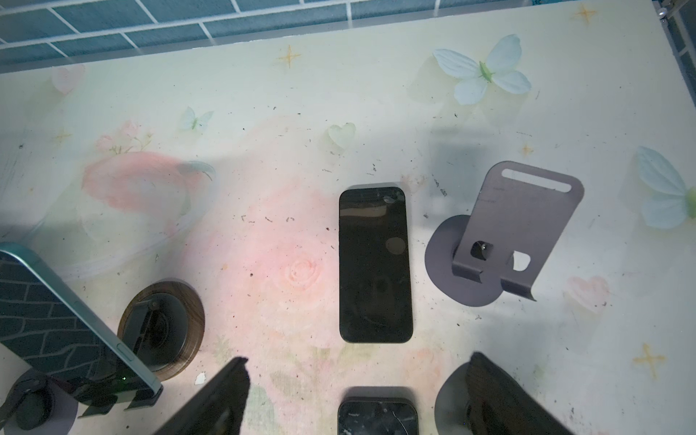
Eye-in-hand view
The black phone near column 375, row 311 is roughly 7.1 centimeters across.
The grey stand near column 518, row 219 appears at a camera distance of 17.4 centimeters.
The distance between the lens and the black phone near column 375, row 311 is 24.3 centimeters.
